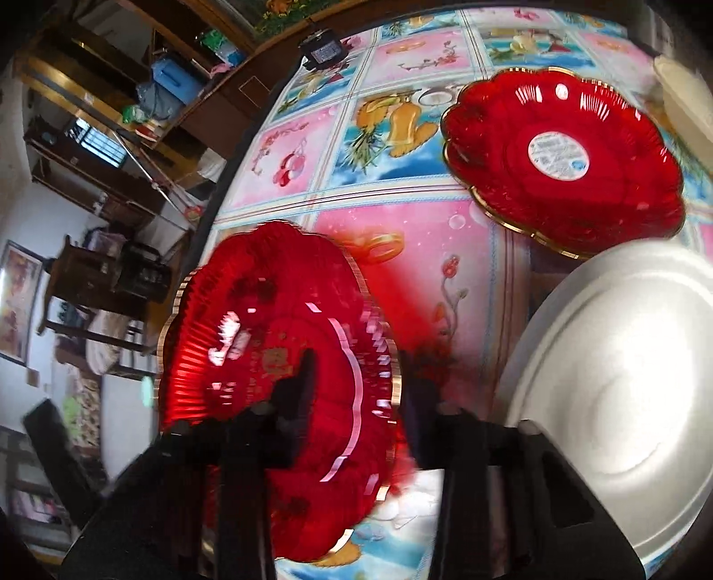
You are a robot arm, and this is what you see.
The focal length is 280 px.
extra depth of the point at <288, 292> over the point at <450, 391>	5.8 centimeters.
extra depth of the point at <338, 423> over the point at <542, 448>	8.4 centimeters.
extra depth of the point at <272, 163> over the point at <342, 432>	12.1 centimeters.
distance the point at <288, 292> to the point at <272, 163>	16.4 centimeters.
distance between the point at <542, 448> and the point at <450, 391>	6.3 centimeters.
estimated depth of the point at <469, 287>	13.0 centimeters.
